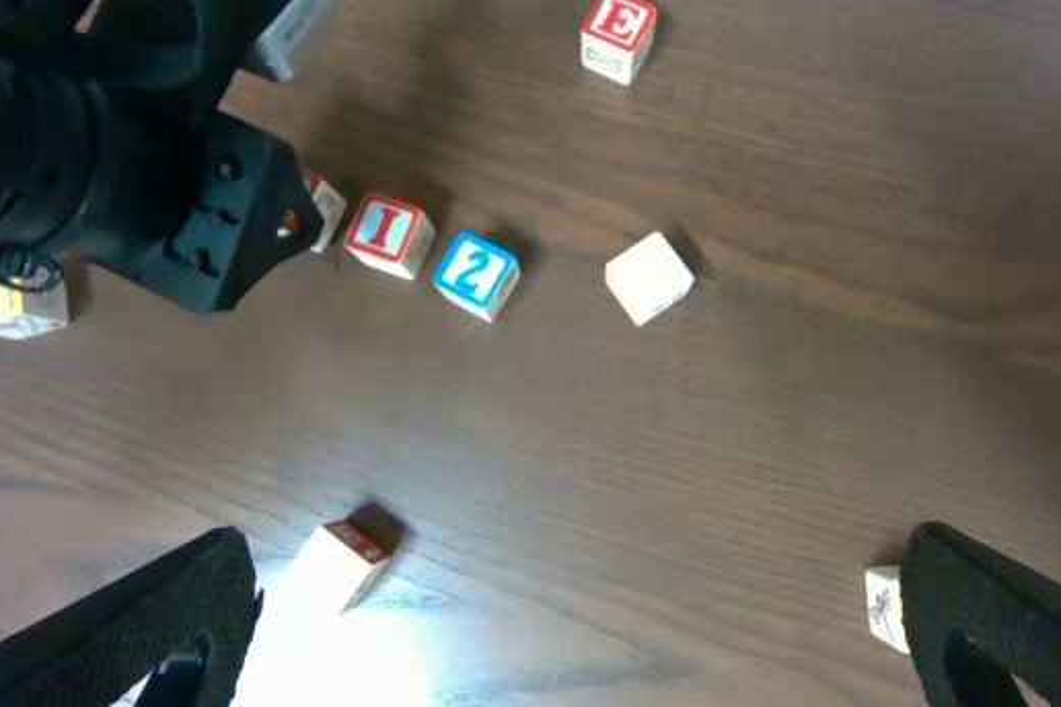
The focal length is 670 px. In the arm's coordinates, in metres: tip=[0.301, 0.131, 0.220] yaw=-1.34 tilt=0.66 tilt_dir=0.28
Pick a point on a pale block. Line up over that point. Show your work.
Pale block: at (13, 315)
Where the gripper would land: (587, 518)
Error right in the picture ≈ -0.276 m
Error up in the picture ≈ 0.093 m
Picture right, in the arm's axes = (cos(yaw), sin(yaw)) = (cos(-1.34), sin(-1.34)) = (0.229, -0.973)
Picture up, in the arm's axes = (-sin(yaw), cos(yaw)) = (0.973, 0.229)
Move = error right × picture right + error up × picture up = -0.276 × (0.229, -0.973) + 0.093 × (0.973, 0.229) = (0.027, 0.290) m
Target = tip + move = (0.301, 0.131) + (0.027, 0.290) = (0.328, 0.421) m
Distance to move = √(0.027² + 0.290²) = 0.291 m
Already lined up (within 0.02 m)? 0.291 ≥ 0.02, so no
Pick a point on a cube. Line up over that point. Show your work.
Cube: at (476, 278)
Where the gripper would land: (587, 518)
Error right in the picture ≈ -0.052 m
Error up in the picture ≈ 0.110 m
Picture right, in the arm's axes = (cos(yaw), sin(yaw)) = (cos(-1.34), sin(-1.34)) = (0.229, -0.973)
Picture up, in the arm's axes = (-sin(yaw), cos(yaw)) = (0.973, 0.229)
Move = error right × picture right + error up × picture up = -0.052 × (0.229, -0.973) + 0.110 × (0.973, 0.229) = (0.095, 0.076) m
Target = tip + move = (0.301, 0.131) + (0.095, 0.076) = (0.396, 0.207) m
Distance to move = √(0.095² + 0.076²) = 0.122 m
Already lined up (within 0.02 m)? 0.122 ≥ 0.02, so no
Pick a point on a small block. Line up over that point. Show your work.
Small block: at (883, 576)
Where the gripper would land: (587, 518)
Error right in the picture ≈ 0.130 m
Error up in the picture ≈ -0.023 m
Picture right, in the arm's axes = (cos(yaw), sin(yaw)) = (cos(-1.34), sin(-1.34)) = (0.229, -0.973)
Picture up, in the arm's axes = (-sin(yaw), cos(yaw)) = (0.973, 0.229)
Move = error right × picture right + error up × picture up = 0.130 × (0.229, -0.973) + (-0.023) × (0.973, 0.229) = (0.007, -0.132) m
Target = tip + move = (0.301, 0.131) + (0.007, -0.132) = (0.308, -0.001) m
Distance to move = √(0.007² + (-0.132)²) = 0.132 m
Already lined up (within 0.02 m)? 0.132 ≥ 0.02, so no
